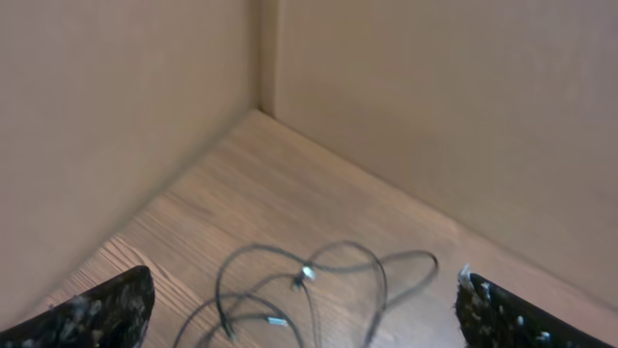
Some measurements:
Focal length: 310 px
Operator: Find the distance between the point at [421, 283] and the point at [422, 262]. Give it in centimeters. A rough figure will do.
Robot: 4cm
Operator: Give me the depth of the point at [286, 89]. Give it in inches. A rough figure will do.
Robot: I'd estimate 25in.
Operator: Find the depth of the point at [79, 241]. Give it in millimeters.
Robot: About 487mm.
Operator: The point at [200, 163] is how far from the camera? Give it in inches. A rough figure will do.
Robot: I'd say 25in.
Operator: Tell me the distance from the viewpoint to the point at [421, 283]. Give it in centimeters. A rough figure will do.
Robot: Approximately 54cm.
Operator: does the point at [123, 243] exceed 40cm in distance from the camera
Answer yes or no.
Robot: Yes
